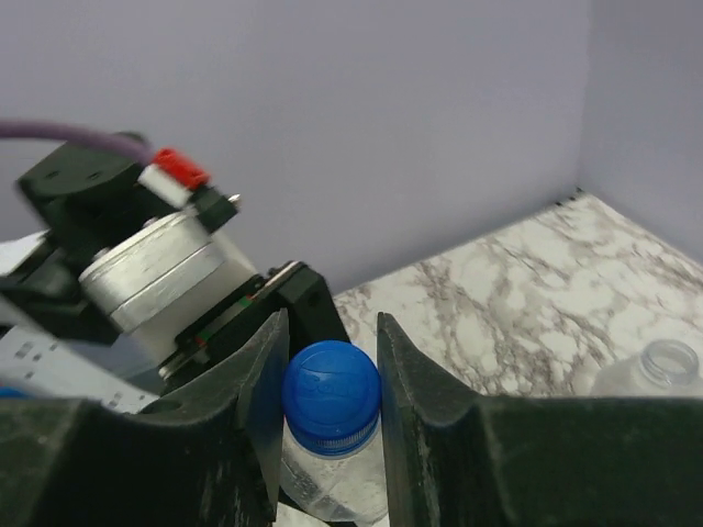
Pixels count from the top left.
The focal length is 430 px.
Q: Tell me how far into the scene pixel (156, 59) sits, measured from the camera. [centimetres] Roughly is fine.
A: 53 cm
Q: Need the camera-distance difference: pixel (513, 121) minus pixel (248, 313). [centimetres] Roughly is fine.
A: 54 cm
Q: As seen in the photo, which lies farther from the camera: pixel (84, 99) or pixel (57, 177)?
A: Pixel (84, 99)
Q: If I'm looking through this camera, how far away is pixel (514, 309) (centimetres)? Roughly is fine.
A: 68 cm
